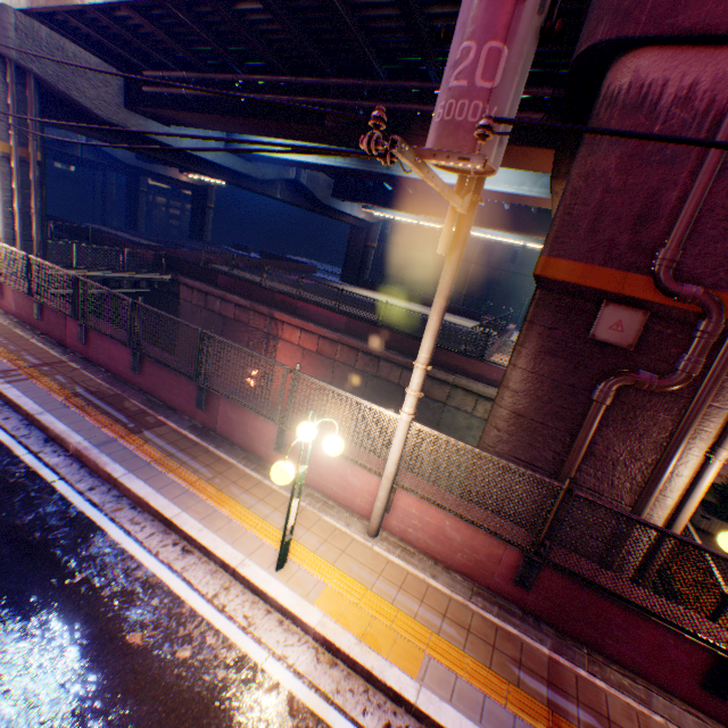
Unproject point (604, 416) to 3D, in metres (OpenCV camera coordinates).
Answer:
(3.89, 0.85, 5.88)

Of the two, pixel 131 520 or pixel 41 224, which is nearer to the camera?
pixel 131 520

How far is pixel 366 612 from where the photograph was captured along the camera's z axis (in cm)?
491

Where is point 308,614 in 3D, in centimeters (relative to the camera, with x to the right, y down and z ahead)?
(-71, 324, 470)

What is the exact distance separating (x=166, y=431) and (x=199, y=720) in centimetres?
522

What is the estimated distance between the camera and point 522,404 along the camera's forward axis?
6.42 metres

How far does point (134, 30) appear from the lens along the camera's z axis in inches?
480

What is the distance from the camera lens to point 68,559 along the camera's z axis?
4.88 meters

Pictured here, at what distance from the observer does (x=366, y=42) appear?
30.6 ft

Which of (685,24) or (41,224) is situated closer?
(685,24)

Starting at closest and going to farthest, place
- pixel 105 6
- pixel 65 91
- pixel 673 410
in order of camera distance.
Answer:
pixel 673 410 < pixel 105 6 < pixel 65 91

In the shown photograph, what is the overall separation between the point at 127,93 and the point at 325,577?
66.2 feet

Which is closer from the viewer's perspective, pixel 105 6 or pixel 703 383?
pixel 703 383

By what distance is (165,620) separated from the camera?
4445mm

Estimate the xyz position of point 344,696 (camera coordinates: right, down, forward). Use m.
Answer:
(-0.23, 3.76, 4.12)

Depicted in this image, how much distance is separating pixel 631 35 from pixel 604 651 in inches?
330

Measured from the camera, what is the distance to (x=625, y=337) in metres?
5.43

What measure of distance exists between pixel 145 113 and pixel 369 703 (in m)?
21.4

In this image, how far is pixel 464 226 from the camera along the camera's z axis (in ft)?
15.3

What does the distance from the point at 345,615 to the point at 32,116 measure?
19.5 m

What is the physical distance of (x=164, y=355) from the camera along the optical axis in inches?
319

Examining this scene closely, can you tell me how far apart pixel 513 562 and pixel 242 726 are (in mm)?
3940

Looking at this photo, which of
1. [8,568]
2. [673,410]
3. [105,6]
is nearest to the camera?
[8,568]
